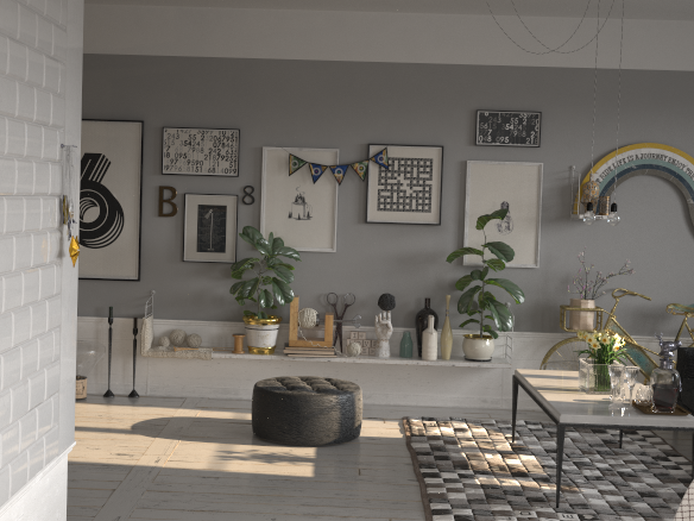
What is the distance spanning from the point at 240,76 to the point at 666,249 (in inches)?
138

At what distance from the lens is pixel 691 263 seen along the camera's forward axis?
8117 millimetres

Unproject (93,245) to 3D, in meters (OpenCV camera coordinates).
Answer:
(-1.96, -0.11, 8.06)

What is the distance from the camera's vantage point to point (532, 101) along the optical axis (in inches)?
316

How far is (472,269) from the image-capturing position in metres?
8.11

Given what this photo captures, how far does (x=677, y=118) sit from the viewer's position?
8.05 metres

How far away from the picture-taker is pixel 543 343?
8142 millimetres

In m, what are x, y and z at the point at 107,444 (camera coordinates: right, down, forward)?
(-1.49, 1.14, 6.54)

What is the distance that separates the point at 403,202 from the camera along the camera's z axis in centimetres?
805

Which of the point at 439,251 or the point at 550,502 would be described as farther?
the point at 439,251

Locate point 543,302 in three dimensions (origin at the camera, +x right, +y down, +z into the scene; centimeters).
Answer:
(151, 32, 813)

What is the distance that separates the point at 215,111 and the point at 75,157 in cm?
414

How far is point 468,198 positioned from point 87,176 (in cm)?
293

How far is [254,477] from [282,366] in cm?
228

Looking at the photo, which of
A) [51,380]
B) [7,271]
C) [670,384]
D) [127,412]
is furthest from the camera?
[127,412]

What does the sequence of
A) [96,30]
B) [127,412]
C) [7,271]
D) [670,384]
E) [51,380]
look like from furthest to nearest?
[96,30]
[127,412]
[670,384]
[51,380]
[7,271]

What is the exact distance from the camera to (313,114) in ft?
26.4

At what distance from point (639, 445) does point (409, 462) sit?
1.65 metres

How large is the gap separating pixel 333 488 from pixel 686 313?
3.52 m

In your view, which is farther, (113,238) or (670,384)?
(113,238)

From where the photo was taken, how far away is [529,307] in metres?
8.13

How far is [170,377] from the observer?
815 centimetres
